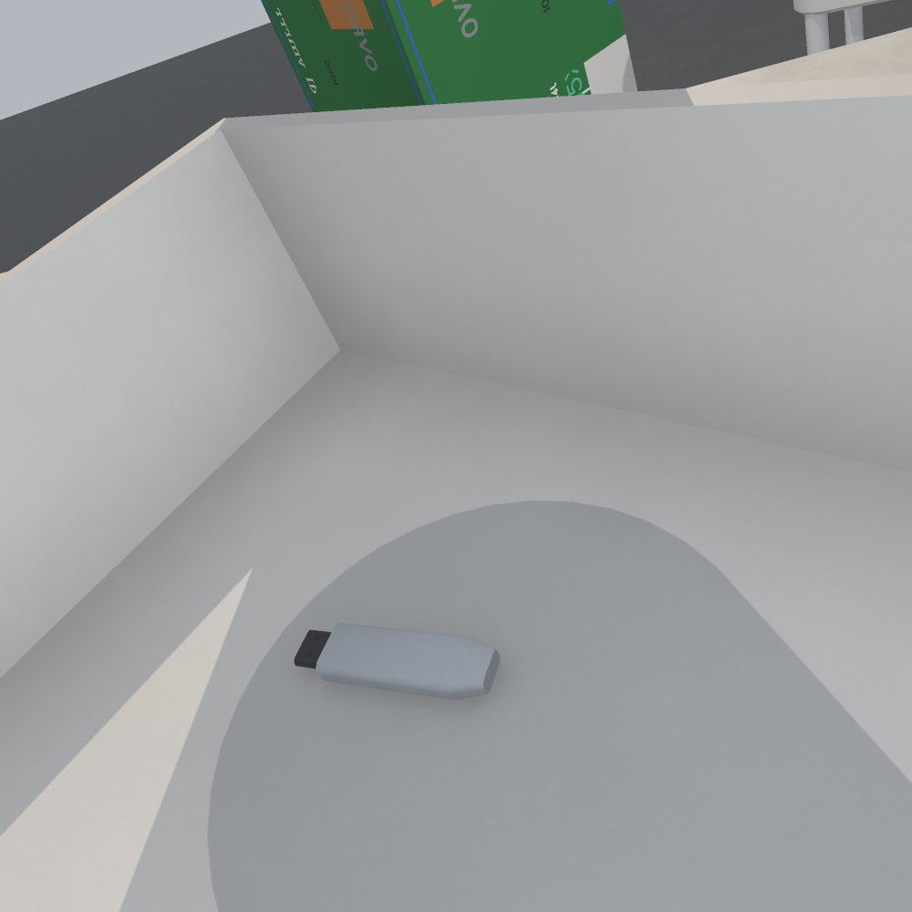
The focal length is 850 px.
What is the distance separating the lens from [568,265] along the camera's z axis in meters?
0.174

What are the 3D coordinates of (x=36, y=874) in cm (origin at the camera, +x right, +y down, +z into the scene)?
(-7.9, 7.9, 16.0)

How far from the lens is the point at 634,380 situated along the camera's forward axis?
187 mm

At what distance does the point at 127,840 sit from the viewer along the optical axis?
159 millimetres

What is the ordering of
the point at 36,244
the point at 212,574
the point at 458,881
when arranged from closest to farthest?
the point at 458,881 < the point at 212,574 < the point at 36,244

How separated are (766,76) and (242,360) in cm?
21.2

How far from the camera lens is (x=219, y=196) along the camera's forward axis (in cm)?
22.0

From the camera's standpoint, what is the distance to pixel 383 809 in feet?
0.476

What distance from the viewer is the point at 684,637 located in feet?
0.487

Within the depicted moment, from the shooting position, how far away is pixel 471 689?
0.498 ft

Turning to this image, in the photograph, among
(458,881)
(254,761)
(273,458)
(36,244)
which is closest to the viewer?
(458,881)

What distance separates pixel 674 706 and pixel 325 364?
0.513ft

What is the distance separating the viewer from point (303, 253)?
9.22 inches

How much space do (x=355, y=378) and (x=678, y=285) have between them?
0.371ft

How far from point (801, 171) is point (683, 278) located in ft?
0.106

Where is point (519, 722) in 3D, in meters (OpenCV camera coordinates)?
(0.011, 0.046, 0.148)

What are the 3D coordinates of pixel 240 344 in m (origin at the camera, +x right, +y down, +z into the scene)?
(-0.060, -0.031, 0.234)

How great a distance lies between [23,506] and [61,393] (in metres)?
0.028

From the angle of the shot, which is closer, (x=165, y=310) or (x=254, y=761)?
(x=254, y=761)

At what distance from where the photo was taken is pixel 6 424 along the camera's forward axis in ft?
0.635

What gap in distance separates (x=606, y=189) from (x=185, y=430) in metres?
0.131

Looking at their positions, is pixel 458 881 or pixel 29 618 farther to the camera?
pixel 29 618
